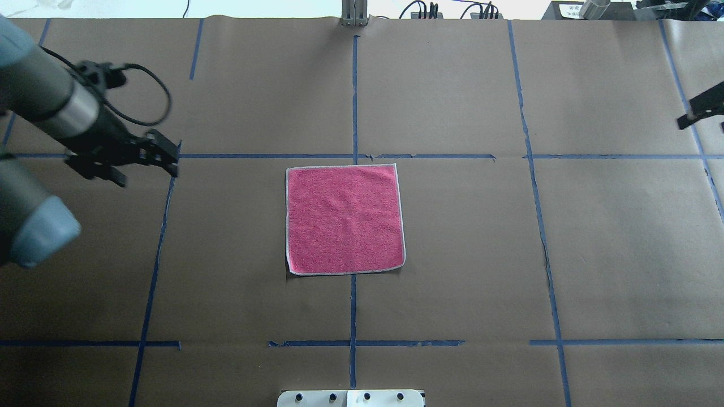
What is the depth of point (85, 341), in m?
0.75
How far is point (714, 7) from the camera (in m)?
1.15
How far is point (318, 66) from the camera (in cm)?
98.7
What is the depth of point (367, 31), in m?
1.02
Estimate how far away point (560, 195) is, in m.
0.86
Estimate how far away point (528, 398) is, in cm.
72.4
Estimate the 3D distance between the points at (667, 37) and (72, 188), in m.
1.49
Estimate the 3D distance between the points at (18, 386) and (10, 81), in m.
0.61
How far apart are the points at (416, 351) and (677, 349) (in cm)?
50.3
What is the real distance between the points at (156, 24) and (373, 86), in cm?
59.3
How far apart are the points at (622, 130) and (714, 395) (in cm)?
56.5
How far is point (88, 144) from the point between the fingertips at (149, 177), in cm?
15.6
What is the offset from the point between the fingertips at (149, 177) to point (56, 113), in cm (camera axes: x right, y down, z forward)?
0.3, -6.2, -20.7
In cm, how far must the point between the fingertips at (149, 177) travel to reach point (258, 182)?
23.8
